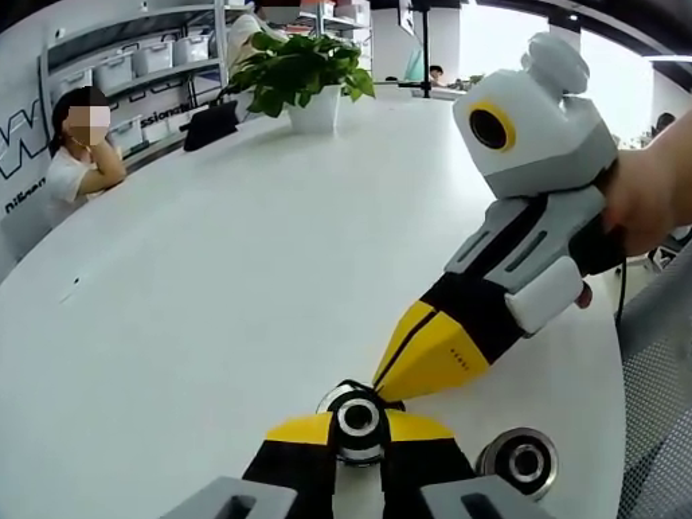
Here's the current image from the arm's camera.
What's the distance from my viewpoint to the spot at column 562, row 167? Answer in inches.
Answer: ~4 in
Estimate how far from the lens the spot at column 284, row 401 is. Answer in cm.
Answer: ~14 cm
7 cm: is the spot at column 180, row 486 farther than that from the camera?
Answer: yes
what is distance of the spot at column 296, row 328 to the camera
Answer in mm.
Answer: ~188 mm
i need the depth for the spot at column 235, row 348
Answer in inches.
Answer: ~7 in
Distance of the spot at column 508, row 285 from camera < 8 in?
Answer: yes
